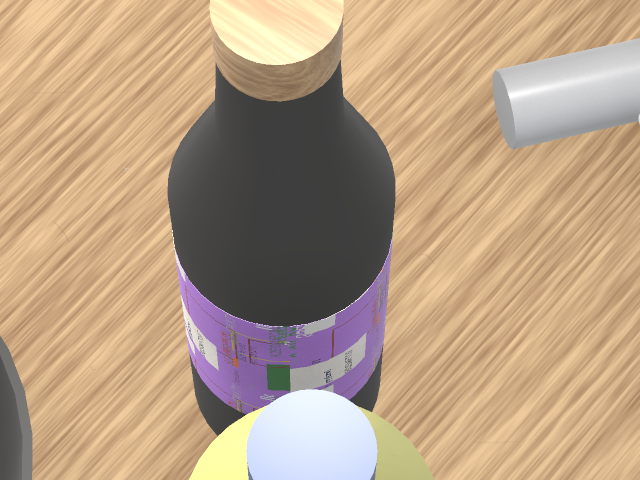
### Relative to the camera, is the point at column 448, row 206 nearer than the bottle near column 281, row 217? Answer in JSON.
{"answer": false}

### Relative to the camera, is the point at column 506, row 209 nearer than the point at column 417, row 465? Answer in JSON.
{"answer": false}

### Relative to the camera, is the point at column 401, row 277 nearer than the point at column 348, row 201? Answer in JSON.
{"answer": false}

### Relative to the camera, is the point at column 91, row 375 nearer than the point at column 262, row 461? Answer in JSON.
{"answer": false}

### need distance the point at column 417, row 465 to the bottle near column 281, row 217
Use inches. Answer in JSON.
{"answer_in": 3}

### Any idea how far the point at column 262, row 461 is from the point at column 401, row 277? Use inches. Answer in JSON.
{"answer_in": 9}

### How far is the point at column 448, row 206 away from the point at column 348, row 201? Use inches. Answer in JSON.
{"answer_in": 7}

